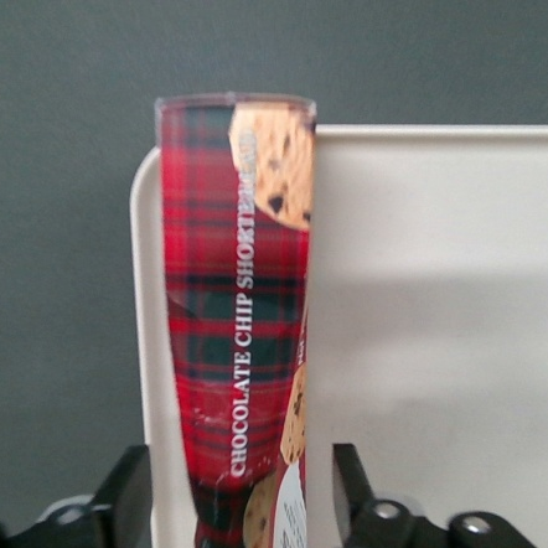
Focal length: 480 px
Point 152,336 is 0.000m above the work surface.
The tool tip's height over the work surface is 0.029m.
